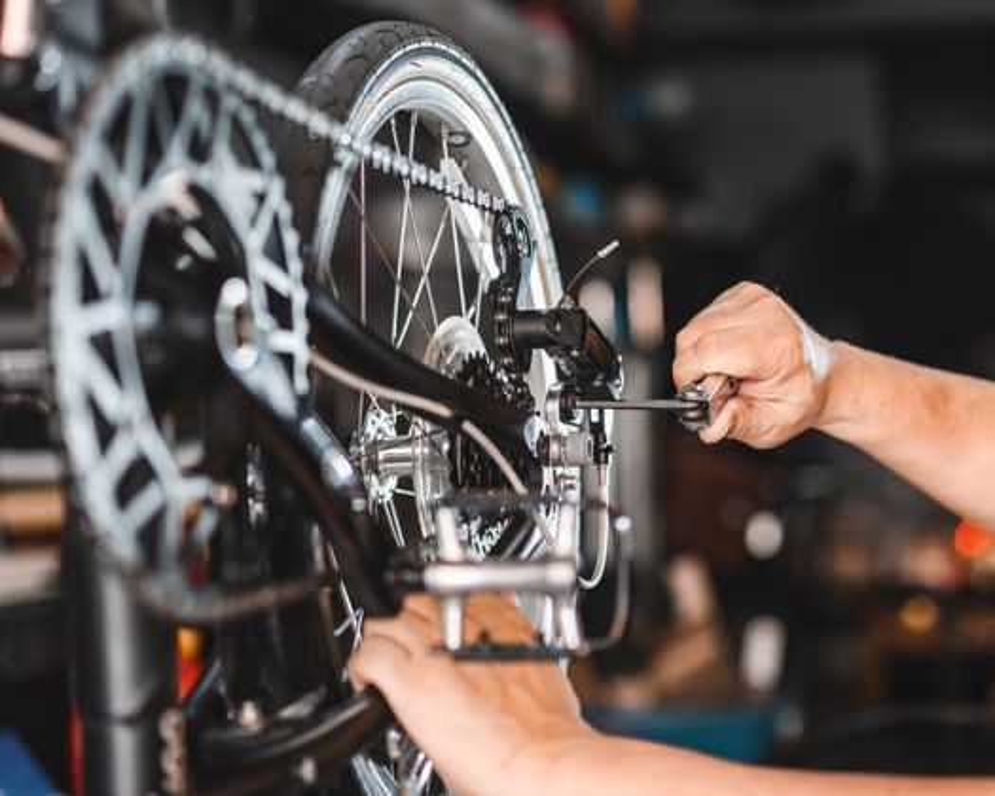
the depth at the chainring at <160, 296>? 92.9 cm from the camera.
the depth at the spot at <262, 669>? 105.1 cm from the camera.
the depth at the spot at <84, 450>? 86.2 cm from the camera.
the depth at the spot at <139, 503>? 90.2 cm from the camera.
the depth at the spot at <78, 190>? 85.7 cm from the camera.
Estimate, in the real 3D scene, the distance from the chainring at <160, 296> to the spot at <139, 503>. Roughly 8.5 cm.
